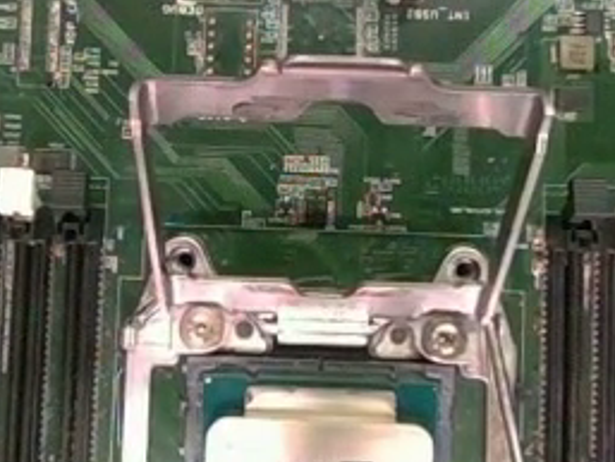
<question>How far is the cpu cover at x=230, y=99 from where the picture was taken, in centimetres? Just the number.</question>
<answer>18.5</answer>
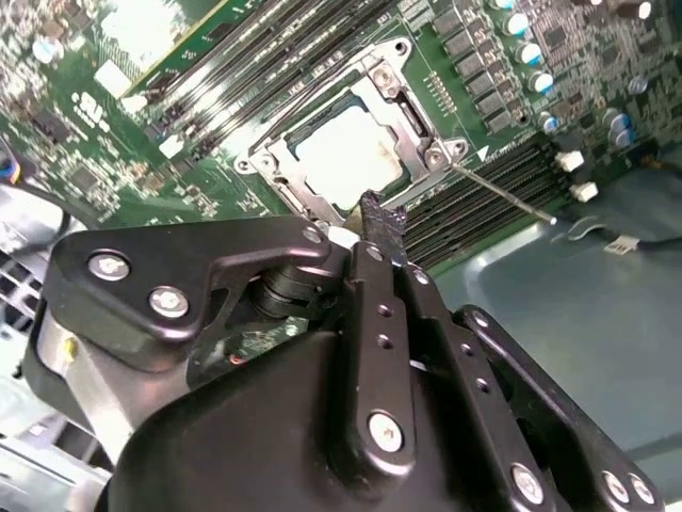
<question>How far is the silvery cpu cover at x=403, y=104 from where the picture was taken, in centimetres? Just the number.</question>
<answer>19.6</answer>
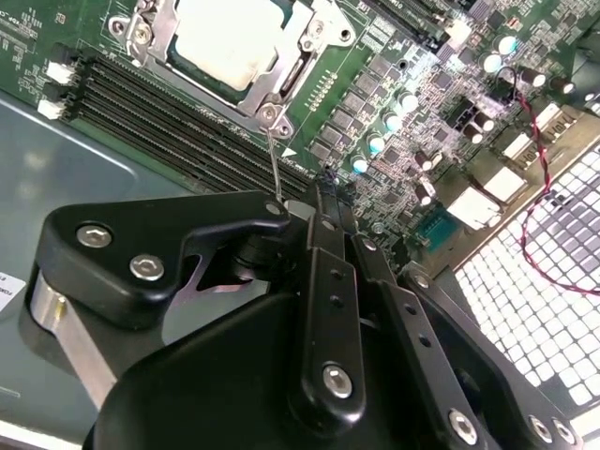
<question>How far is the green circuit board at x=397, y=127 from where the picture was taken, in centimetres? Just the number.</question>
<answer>19.1</answer>
